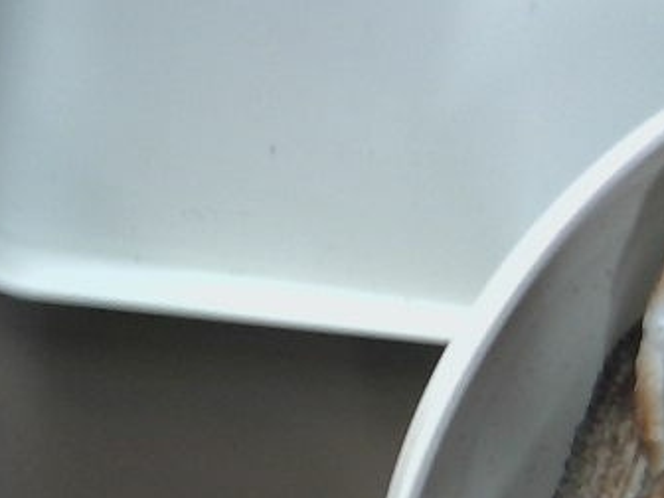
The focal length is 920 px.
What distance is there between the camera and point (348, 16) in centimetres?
23.7

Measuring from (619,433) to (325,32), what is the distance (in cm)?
12.1

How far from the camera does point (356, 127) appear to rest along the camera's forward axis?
0.792 ft

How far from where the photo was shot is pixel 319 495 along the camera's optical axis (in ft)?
0.82

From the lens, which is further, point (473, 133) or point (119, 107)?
point (473, 133)

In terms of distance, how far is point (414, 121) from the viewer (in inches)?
9.77

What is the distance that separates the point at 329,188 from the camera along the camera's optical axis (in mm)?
239

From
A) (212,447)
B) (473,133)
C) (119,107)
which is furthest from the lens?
(473,133)

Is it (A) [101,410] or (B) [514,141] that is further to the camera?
(B) [514,141]

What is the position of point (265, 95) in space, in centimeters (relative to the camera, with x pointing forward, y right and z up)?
(23.0, -1.6, 3.8)

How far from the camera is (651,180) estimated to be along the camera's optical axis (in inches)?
6.70

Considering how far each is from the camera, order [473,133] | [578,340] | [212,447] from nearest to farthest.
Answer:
1. [578,340]
2. [212,447]
3. [473,133]

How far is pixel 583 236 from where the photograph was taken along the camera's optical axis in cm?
16.9

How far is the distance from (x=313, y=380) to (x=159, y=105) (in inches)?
3.24

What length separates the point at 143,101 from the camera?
0.22m

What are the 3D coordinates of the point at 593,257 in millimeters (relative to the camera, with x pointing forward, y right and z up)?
(172, 48, -2)

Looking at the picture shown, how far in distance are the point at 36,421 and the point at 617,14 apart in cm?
19.6

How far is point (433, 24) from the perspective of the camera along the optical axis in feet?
0.81

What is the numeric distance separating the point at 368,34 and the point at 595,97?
7.5cm

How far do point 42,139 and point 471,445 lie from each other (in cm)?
11.7

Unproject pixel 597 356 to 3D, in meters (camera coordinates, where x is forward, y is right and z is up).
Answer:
(0.183, 0.053, -0.022)

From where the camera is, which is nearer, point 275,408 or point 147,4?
point 147,4

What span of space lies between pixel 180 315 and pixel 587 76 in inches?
5.42
